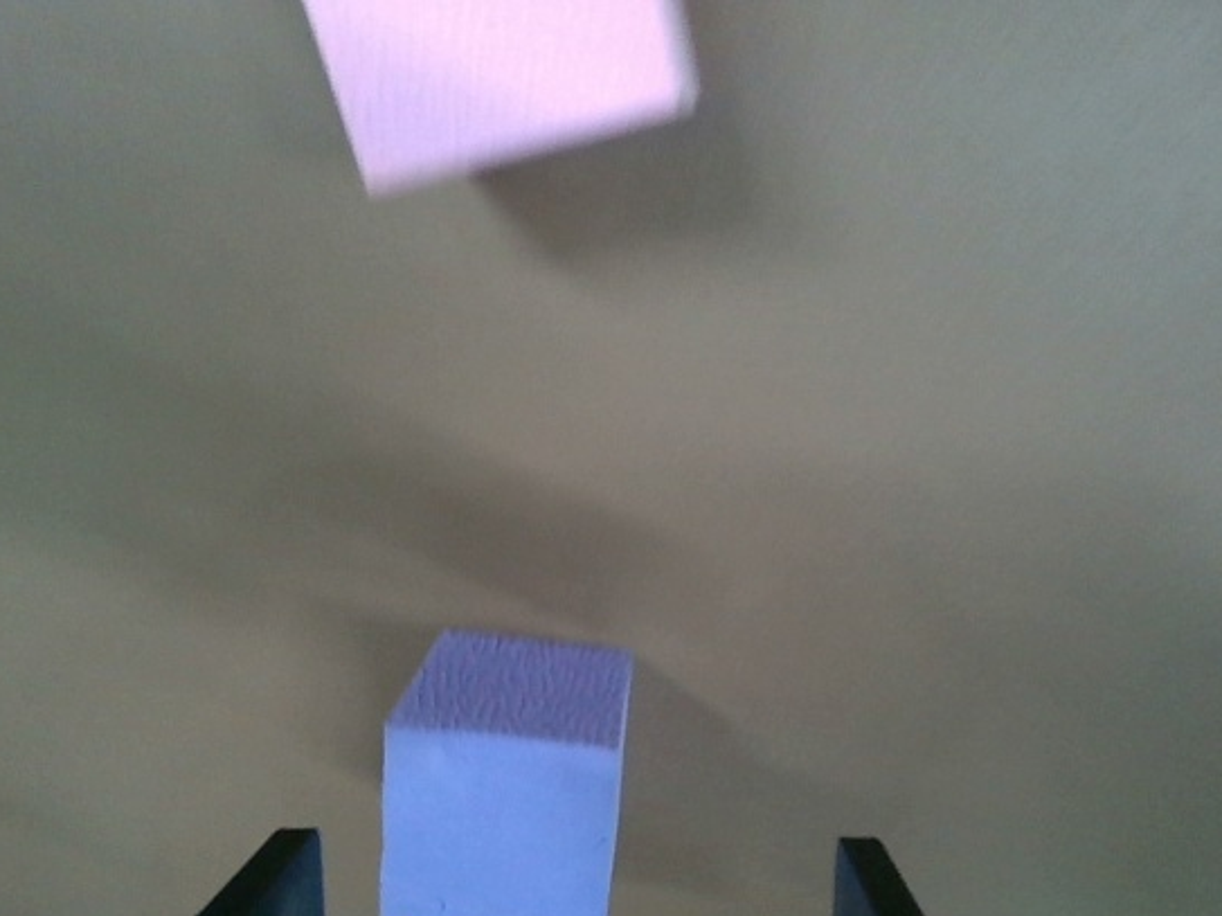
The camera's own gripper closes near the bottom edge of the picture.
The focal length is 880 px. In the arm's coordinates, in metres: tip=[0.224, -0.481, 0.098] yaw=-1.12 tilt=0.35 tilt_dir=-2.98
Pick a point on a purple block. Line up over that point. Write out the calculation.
Purple block: pixel (505, 730)
Going straight down, the gripper lands at: (635, 613)
Offset right in the picture ≈ -0.027 m
Offset up in the picture ≈ -0.006 m
Picture right, in the arm's axes = (cos(yaw), sin(yaw)) = (cos(-1.12), sin(-1.12)) = (0.436, -0.900)
Picture up, in the arm's axes = (-sin(yaw), cos(yaw)) = (0.900, 0.436)
Move = offset right × picture right + offset up × picture up = -0.027 × (0.436, -0.900) + (-0.006) × (0.900, 0.436) = (-0.017, 0.022) m
Target = tip + move = (0.224, -0.481) + (-0.017, 0.022) = (0.207, -0.459) m
Length of the move = √((-0.017)² + 0.022²) = 0.028 m
Already lined up (within 0.02 m)? 0.028 ≥ 0.02, so no
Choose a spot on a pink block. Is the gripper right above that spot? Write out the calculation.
Pink block: pixel (451, 88)
Going straight down, the gripper lands at: (635, 613)
Offset right in the picture ≈ -0.023 m
Offset up in the picture ≈ 0.136 m
Picture right, in the arm's axes = (cos(yaw), sin(yaw)) = (cos(-1.12), sin(-1.12)) = (0.436, -0.900)
Picture up, in the arm's axes = (-sin(yaw), cos(yaw)) = (0.900, 0.436)
Move = offset right × picture right + offset up × picture up = -0.023 × (0.436, -0.900) + 0.136 × (0.900, 0.436) = (0.112, 0.080) m
Target = tip + move = (0.224, -0.481) + (0.112, 0.080) = (0.336, -0.401) m
Length of the move = √(0.112² + 0.080²) = 0.138 m
Lined up (within 0.02 m)? 0.138 ≥ 0.02, so no
